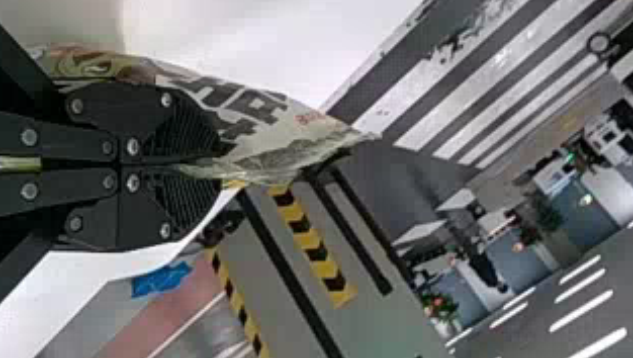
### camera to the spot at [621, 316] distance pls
5.61 m.

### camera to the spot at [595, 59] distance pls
4.40 m.

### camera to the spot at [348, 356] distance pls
2.25 m.

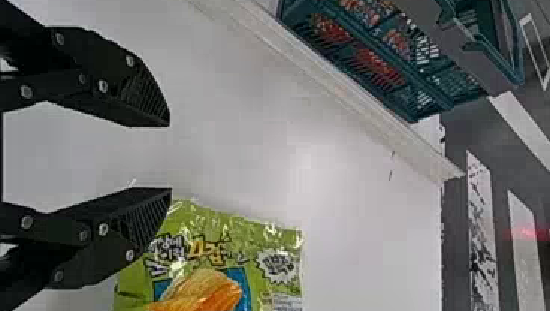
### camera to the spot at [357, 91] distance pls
0.41 m.

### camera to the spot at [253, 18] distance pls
0.34 m.

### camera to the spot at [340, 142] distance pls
0.42 m.

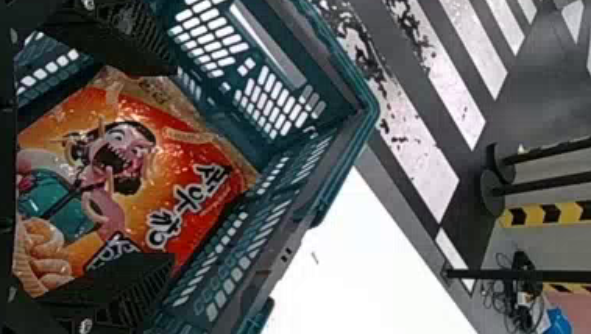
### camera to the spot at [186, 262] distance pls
0.30 m.

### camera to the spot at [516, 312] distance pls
2.11 m.

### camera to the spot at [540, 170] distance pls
2.56 m.

